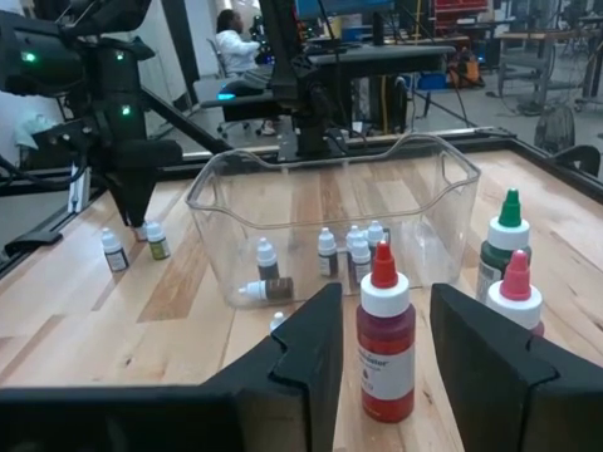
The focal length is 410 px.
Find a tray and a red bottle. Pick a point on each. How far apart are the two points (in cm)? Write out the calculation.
Tray: pixel (207, 188), depth ≈ 35.2 cm
Red bottle: pixel (383, 339), depth ≈ 22.6 cm
Difference across the image ≈ 17.0 cm
Depth difference = 35.2 − 22.6 = 12.6 cm
Straight-line distance = √(difference across the image² + depth difference²) = √(17.0² + 12.6²) = 21.2 cm
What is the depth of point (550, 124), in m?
2.799
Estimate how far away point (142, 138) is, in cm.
44.1
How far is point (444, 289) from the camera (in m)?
0.100
